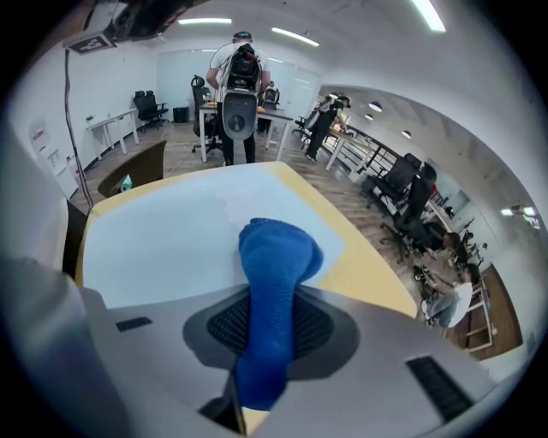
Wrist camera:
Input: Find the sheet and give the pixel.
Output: column 171, row 244
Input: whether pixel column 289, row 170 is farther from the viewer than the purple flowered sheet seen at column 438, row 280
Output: No purple flowered sheet in view, so I can't say.
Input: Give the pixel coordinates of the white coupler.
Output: I don't see the white coupler anywhere in the frame.
